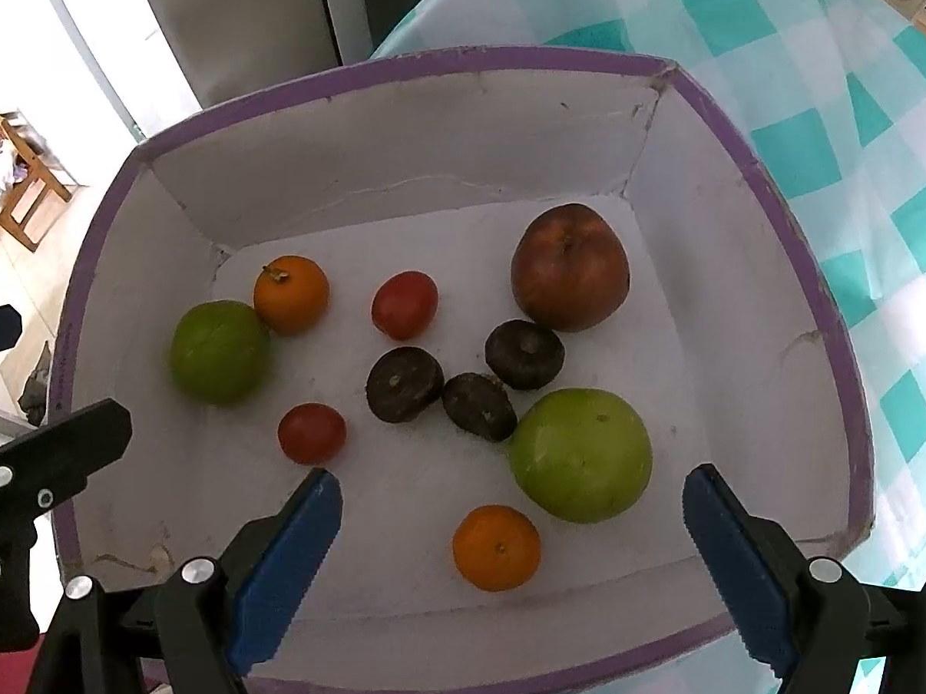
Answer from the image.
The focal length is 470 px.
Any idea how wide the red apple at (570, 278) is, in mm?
around 62 mm

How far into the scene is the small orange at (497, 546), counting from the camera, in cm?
around 20 cm

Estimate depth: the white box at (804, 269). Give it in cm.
around 17 cm

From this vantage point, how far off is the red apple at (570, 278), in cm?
around 23 cm

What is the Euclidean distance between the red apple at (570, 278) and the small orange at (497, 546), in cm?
around 13 cm

